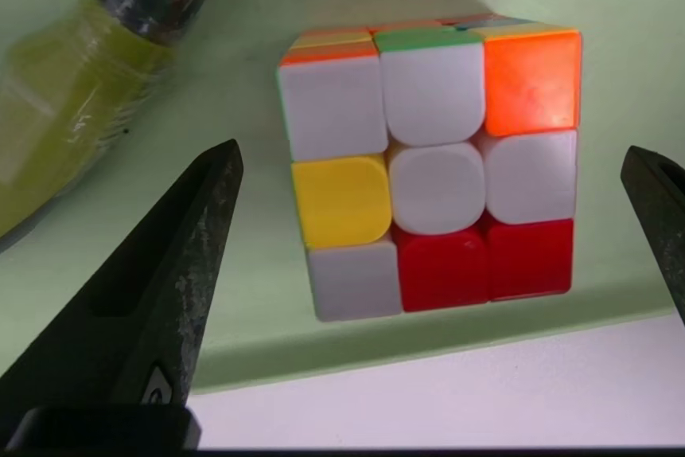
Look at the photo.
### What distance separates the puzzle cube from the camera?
9.6 centimeters.

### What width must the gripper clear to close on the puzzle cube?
1.8 centimeters.

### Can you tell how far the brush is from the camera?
11.2 centimeters.

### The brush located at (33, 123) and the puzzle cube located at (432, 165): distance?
8.9 centimeters.

